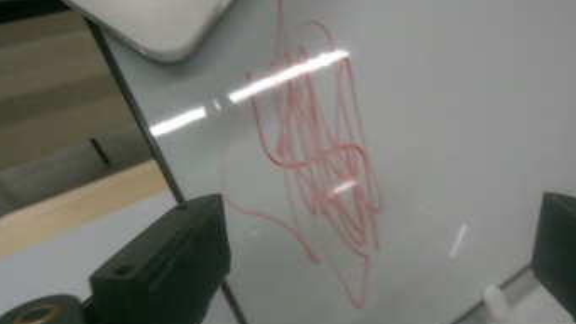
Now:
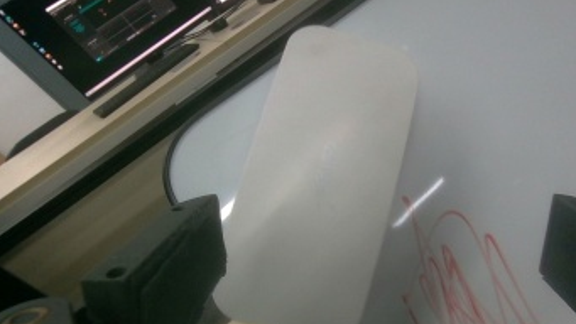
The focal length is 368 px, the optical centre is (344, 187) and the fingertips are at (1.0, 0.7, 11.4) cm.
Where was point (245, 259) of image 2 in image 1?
out of view
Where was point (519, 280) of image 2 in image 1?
[361, 107]
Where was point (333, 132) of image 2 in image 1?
out of view
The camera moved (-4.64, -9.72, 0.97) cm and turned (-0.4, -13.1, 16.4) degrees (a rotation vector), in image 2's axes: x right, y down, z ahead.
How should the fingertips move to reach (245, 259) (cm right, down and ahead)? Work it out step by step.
Match in image 1: out of view, so can't triangulate
Depth ~ 16.7 cm
Right of the camera = (x - centre x) * depth / focal length = (245 - 344) * 16.7 / 368 = -4.5 cm
Down from the camera = (y - centre y) * depth / focal length = (259 - 187) * 16.7 / 368 = 3.3 cm
Offset = (right, down, depth) - fingertips = (-4.5, 3.3, 16.7) - (1.0, 0.7, 11.4) = (-5.5, 2.6, 5.3) cm
Between the fingers? no
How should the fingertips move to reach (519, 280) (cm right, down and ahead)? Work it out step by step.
Match in image 1: (361, 107)
Lens distortion: small
With the camera's turn undone = (361, 107) rotated by (0.4, 13.1, -16.4) degrees = (422, 88)
Shift in y = 88 - 280 = -192 px
Pixels from centre = 88 - 187 = -99 px
Depth = (focal length * move down - pixels from centre * move ahead) / shift = (368 * (-9.72) - (-99) * 0.97) / (-192) = (-3576.96 - (-96.03)) / (-192) = -3480.93 / (-192) = 18.1 cm
Right of the camera = (x - centre x) * depth / focal length = (519 - 344) * 18.1 / 368 = 8.6 cm
Down from the camera = (y - centre y) * depth / focal length = (280 - 187) * 18.1 / 368 = 4.6 cm
Offset = (right, down, depth) - fingertips = (8.6, 4.6, 18.1) - (1.0, 0.7, 11.4) = (7.6, 3.9, 6.7) cm
Between the fingers? no
